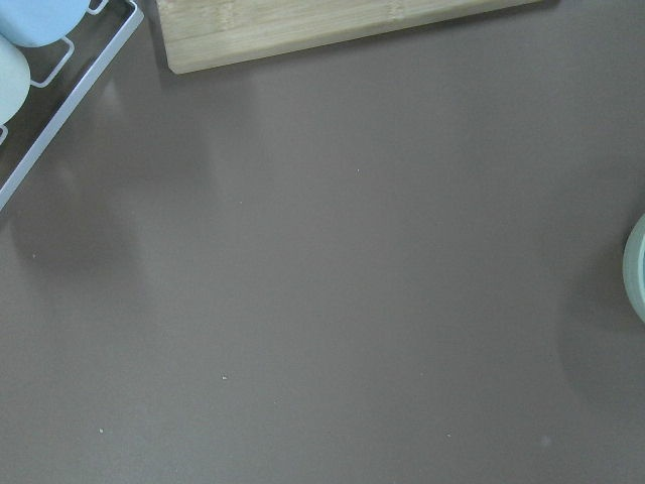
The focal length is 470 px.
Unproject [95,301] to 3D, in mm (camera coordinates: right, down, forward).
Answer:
(-187, 47, 385)

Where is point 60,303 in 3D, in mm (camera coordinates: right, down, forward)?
(-215, 48, 385)

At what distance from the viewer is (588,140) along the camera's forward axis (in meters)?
0.38

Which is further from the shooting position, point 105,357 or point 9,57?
point 105,357

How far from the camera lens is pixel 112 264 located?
385 mm

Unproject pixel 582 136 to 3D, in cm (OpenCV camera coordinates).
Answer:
(21.2, -8.9, 38.3)

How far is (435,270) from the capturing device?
38.3 centimetres

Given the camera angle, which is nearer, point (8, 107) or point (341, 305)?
point (8, 107)

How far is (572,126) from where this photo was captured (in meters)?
0.38

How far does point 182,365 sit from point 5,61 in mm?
248

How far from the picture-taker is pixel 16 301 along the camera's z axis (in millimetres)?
385

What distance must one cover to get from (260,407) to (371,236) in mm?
166

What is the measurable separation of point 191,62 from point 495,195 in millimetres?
266

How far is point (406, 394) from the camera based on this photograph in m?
0.38

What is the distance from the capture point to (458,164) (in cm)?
38.4

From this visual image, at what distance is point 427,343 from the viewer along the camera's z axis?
382mm

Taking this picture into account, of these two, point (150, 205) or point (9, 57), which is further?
point (150, 205)

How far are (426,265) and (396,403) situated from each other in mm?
115

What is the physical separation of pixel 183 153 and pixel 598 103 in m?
0.34

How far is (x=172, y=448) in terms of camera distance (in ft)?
1.25

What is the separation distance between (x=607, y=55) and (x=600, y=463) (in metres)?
0.33
